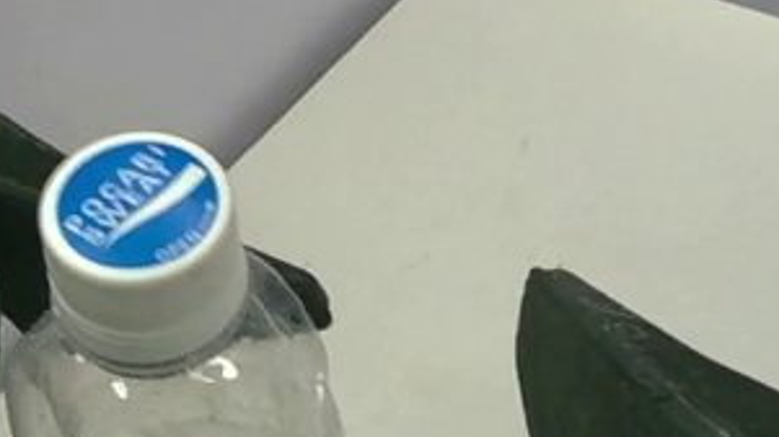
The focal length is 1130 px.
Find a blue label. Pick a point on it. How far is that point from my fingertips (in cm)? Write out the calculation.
Where the fingertips would meet: at (253, 281), depth ≈ 14.9 cm
Blue label: at (135, 210), depth ≈ 17.0 cm
Ahead = object depth − fingertip depth = 17.0 − 14.9 = 2.1 cm
Right of the fingertips ≈ -1.8 cm
Down from the fingertips ≈ -0.8 cm
Distance = √(ahead² + right² + down²) = √(2.1² + (-1.8)² + (-0.8)²) = 2.9 cm
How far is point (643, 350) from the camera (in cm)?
10.9
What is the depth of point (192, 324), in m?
0.17
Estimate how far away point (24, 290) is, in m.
0.24
